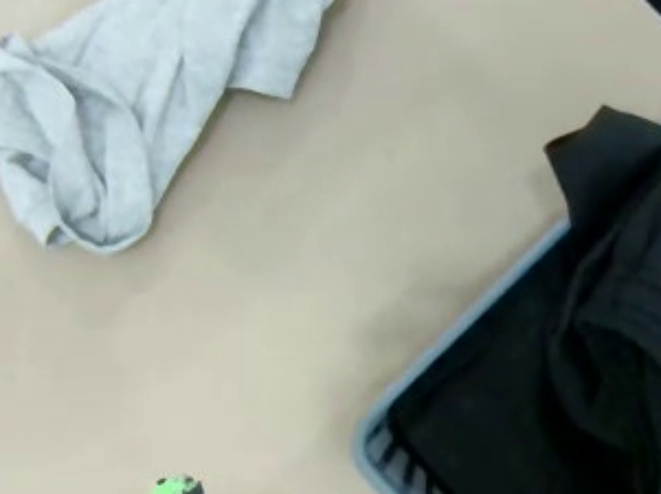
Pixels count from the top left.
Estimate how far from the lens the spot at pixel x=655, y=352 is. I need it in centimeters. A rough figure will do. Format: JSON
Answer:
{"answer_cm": 33}
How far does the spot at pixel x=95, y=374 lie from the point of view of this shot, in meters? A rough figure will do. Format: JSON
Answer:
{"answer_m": 0.52}
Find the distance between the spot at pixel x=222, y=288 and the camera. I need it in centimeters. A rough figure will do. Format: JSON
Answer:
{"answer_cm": 52}
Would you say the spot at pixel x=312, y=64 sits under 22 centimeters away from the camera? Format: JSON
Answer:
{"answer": false}
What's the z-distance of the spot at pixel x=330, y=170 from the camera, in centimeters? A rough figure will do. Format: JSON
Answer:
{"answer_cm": 52}
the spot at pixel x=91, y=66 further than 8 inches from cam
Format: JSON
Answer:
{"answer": true}
